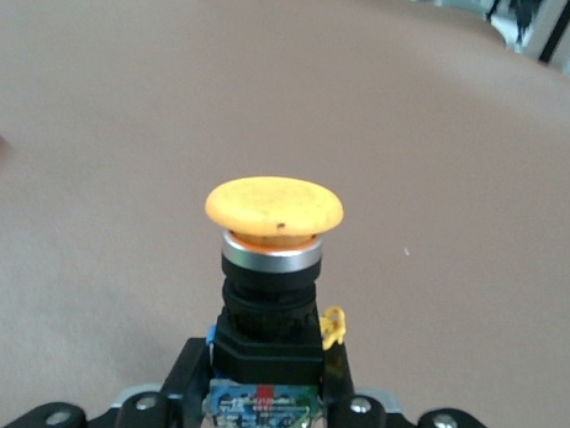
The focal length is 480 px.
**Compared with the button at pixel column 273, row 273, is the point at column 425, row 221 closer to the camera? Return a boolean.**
False

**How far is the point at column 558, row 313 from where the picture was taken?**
Roughly 0.277 m

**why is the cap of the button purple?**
it's not purple, it's yellow

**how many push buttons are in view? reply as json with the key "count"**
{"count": 1}

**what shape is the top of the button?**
round, like a mushroom cap

